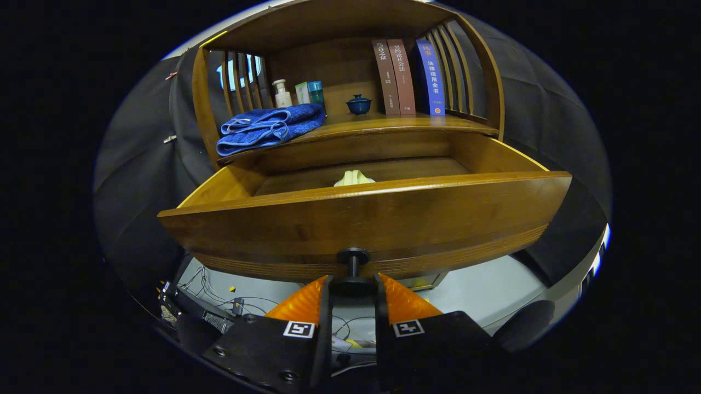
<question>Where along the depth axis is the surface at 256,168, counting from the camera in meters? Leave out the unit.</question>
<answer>0.372</answer>
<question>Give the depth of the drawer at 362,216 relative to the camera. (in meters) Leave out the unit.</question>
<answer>0.120</answer>
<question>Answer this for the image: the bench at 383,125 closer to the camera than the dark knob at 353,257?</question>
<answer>no</answer>
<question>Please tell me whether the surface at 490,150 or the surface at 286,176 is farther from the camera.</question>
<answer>surface at 286,176</answer>
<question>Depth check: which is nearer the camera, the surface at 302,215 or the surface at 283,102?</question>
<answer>surface at 302,215</answer>
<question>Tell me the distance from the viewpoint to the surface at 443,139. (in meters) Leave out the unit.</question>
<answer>0.361</answer>
